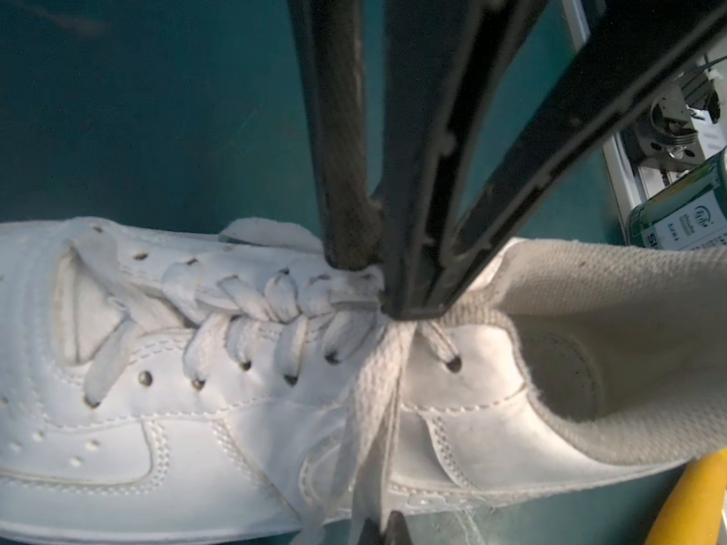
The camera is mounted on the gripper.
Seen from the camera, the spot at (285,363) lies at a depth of 0.088 m.
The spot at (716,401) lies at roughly 0.092 m from the camera.
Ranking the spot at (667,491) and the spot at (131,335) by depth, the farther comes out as the spot at (667,491).
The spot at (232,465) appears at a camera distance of 0.096 m.
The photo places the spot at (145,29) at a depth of 0.217 m.
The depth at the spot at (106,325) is 0.094 m.
